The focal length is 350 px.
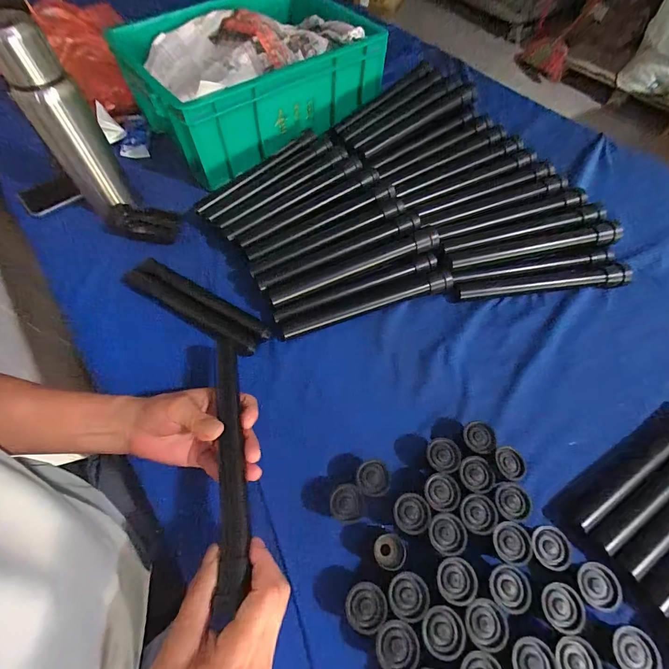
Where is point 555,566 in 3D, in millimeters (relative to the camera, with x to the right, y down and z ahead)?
(200, 210, 313)

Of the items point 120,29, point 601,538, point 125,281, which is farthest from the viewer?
point 120,29

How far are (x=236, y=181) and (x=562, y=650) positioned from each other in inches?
26.17

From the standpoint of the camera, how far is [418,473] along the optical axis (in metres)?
0.38

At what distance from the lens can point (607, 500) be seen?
35.0 centimetres

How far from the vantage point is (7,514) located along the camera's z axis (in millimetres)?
255

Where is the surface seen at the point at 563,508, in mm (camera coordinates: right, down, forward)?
(232, 175, 349)

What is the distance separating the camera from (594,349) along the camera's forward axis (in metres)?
0.46

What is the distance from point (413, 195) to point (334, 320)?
24.1cm

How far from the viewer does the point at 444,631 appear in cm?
29.2

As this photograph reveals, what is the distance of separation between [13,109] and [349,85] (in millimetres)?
1147

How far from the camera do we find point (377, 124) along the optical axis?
0.58 metres

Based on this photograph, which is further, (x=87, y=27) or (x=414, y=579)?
(x=87, y=27)

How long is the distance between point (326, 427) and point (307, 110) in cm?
52.8

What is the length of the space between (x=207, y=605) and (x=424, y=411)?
0.921ft

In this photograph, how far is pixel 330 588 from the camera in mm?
331

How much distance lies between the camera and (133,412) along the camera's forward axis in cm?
35.5

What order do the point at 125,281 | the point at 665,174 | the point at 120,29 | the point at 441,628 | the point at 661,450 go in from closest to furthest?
the point at 441,628
the point at 661,450
the point at 125,281
the point at 120,29
the point at 665,174

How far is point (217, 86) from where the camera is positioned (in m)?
0.48

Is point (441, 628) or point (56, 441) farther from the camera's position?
point (56, 441)

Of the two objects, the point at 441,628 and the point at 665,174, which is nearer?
the point at 441,628

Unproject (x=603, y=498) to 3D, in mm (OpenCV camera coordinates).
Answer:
(274, 167, 352)

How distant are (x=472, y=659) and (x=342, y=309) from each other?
1.195 ft
